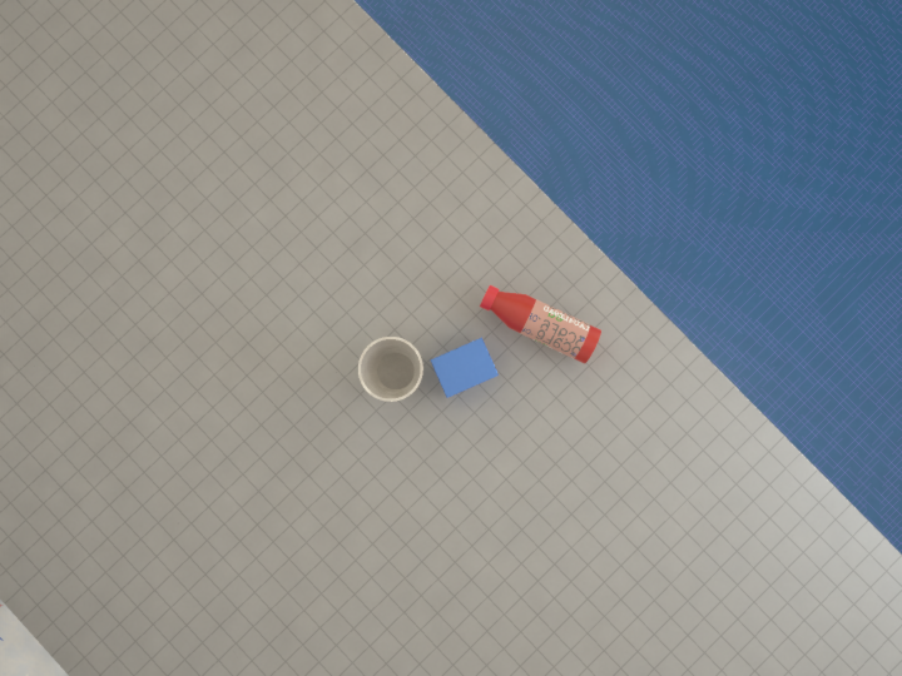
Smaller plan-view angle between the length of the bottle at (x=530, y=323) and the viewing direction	66°
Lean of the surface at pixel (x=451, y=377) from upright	90°
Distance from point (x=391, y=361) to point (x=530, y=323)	17.9 cm
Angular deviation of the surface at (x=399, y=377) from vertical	90°
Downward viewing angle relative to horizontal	86°
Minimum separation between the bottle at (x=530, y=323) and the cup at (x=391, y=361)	10.0 cm
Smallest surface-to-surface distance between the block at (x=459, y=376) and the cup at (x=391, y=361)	1.5 cm
